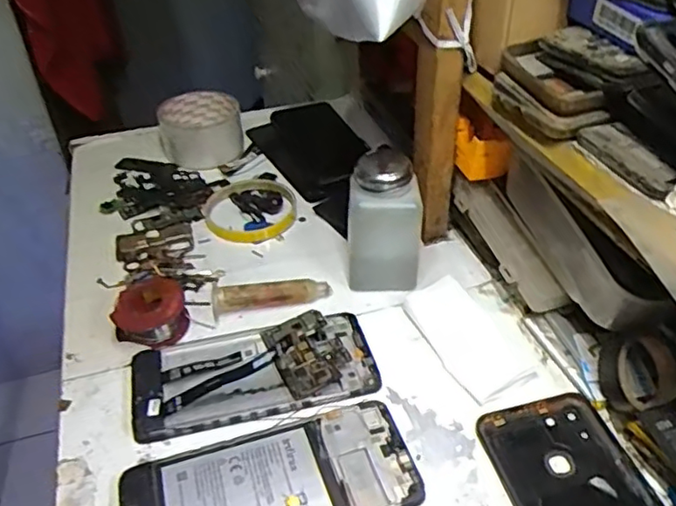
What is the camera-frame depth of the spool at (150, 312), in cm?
44.6
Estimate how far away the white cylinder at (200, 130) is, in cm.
65.1
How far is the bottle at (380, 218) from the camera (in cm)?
47.1
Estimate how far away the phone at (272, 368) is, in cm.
40.4
